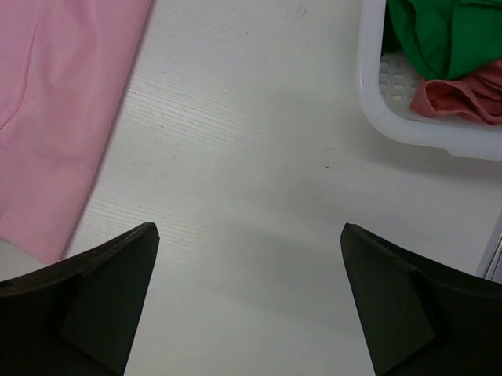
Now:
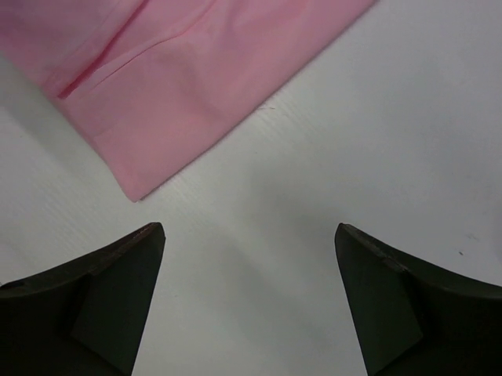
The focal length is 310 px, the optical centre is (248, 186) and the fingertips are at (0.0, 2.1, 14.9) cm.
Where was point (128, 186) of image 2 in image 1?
[39, 253]
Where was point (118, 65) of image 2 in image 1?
out of view
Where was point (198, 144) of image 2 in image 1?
[77, 189]
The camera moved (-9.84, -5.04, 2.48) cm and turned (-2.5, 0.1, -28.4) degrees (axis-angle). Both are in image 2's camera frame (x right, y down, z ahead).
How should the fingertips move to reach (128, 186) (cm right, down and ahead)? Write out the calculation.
Match in image 1: (39, 253)
Lens distortion: small
Without the rotation = (39, 253) rotated by (2.5, -0.1, 28.4) degrees = (35, 132)
Parallax in x = 35 - 128 = -93 px
Pixels from centre = 35 - 248 = -213 px
Depth = (focal length * move right - pixels from centre * move ahead) / parallax = (310 * (-9.84) - (-213) * 2.48) / (-93) = (-3050.4 - (-528.24)) / (-93) = -2522.16 / (-93) = 27.1 cm
Right of the camera = (x - centre x) * depth / focal length = (128 - 248) * 27.1 / 310 = -10.5 cm
Down from the camera = (y - centre y) * depth / focal length = (186 - 186) * 27.1 / 310 = 0.0 cm
Offset = (right, down, depth) - fingertips = (-10.5, 0.0, 27.1) - (0.0, 2.1, 14.9) = (-10.5, -2.1, 12.2) cm
Would closing now pinch that exact spot? no
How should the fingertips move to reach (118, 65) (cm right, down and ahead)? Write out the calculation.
Match in image 1: out of view, so can't triangulate
Depth by eye ≈ 25.2 cm
Right of the camera ≈ -10.7 cm
Down from the camera ≈ -10.0 cm
Offset = (right, down, depth) - fingertips = (-10.7, -10.0, 25.2) - (0.0, 2.1, 14.9) = (-10.7, -12.1, 10.3) cm
Would closing now pinch that exact spot? no
